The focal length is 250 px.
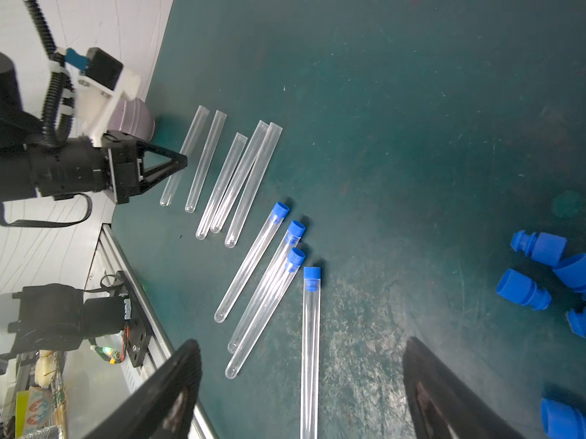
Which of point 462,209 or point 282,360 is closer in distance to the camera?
point 462,209

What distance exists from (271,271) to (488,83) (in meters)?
0.23

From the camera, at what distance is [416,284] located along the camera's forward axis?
17.8 cm

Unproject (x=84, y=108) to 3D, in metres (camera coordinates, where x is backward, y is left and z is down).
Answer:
(-0.256, 0.215, -0.108)

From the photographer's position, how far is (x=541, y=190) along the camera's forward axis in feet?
0.47

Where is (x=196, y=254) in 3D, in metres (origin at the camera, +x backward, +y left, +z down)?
(-0.363, 0.140, 0.047)

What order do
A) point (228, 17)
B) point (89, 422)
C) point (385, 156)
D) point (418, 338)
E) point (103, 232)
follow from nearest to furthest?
1. point (418, 338)
2. point (385, 156)
3. point (228, 17)
4. point (89, 422)
5. point (103, 232)

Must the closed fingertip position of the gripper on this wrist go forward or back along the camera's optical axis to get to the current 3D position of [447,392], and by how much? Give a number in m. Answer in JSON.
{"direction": "back", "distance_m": 0.028}

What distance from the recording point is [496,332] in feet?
0.49

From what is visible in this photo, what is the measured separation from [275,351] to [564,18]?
31.7 cm

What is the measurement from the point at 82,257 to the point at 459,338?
2.739 feet

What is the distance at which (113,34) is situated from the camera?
1.754 ft

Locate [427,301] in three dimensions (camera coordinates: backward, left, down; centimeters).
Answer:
(-17.2, -9.4, 5.3)

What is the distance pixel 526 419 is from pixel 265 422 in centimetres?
20.7

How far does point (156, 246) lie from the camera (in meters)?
0.45

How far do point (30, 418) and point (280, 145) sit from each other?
922 mm

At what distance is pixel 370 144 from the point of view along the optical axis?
214 mm

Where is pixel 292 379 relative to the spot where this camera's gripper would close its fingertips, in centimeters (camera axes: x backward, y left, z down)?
(-13.7, 0.3, 9.0)

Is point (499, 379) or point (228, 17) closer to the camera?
point (499, 379)

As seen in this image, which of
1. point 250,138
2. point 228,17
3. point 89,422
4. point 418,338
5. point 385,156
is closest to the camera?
point 418,338

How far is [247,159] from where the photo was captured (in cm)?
31.9

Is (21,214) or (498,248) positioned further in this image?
(21,214)

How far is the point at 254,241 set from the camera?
11.26 inches

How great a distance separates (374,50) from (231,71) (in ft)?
0.77

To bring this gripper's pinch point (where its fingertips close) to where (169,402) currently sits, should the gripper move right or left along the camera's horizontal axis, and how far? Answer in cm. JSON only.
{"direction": "left", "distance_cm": 4.3}

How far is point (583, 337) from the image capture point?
127 millimetres

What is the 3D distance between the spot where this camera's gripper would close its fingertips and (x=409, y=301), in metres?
0.12
